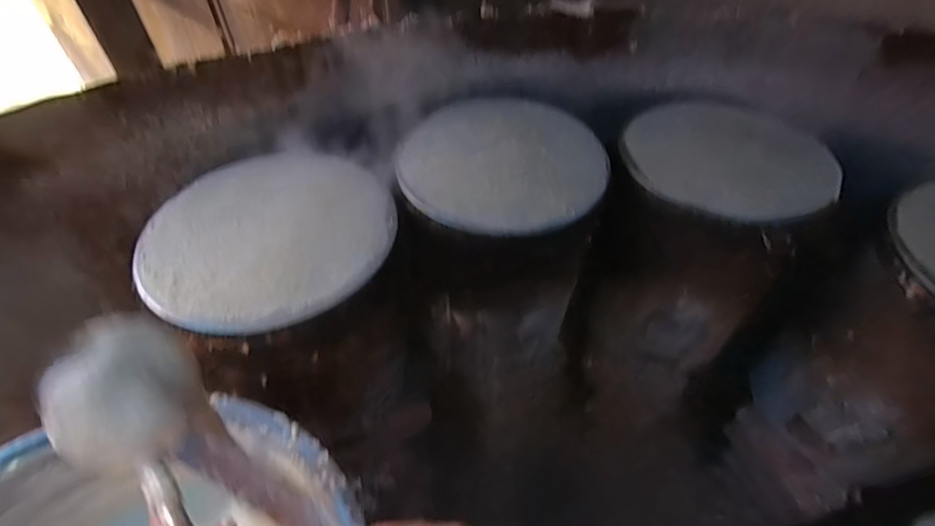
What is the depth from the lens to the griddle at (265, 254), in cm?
68.2
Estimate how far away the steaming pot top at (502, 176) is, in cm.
82.8
